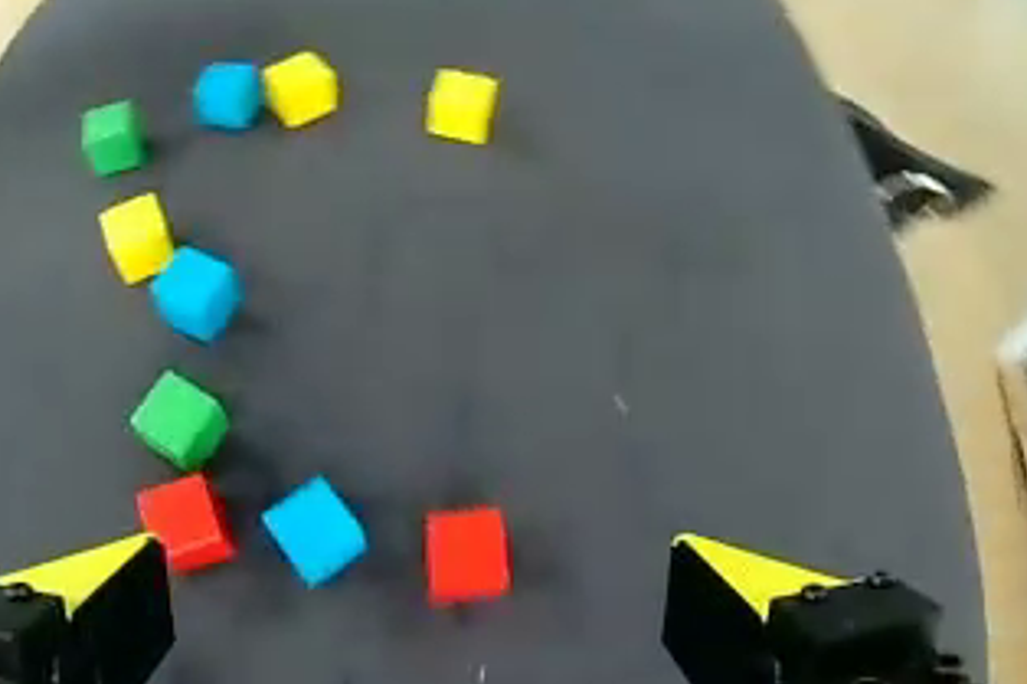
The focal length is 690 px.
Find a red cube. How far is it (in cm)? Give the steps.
Pixel: (462, 541)
Opposite edges: (426, 560), (504, 552)
Span in the image = √((504 - 426)² + (560 - 552)²) = 78 px
Real span ≈ 3.1 cm
Depth = focal length · real span / span in the image = 690 · 3.1 / 78 = 27.4 cm
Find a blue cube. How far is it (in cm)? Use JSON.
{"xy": [315, 531], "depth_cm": 26.0}
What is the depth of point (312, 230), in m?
0.38
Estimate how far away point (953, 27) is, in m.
2.09
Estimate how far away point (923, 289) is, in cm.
133.8
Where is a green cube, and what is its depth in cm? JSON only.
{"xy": [178, 417], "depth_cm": 28.1}
